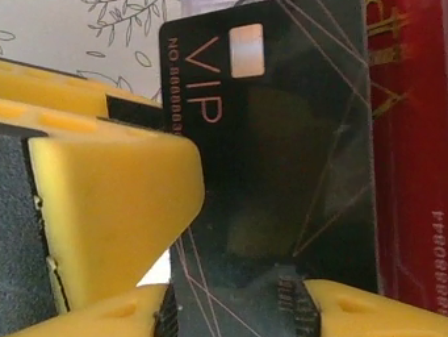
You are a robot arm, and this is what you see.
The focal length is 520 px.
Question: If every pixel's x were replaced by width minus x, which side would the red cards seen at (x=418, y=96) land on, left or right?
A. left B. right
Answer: A

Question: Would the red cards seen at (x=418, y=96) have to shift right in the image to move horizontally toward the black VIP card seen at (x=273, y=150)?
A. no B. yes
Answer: A

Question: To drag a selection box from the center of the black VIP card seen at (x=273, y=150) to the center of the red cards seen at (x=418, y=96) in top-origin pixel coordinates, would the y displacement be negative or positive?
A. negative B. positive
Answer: A

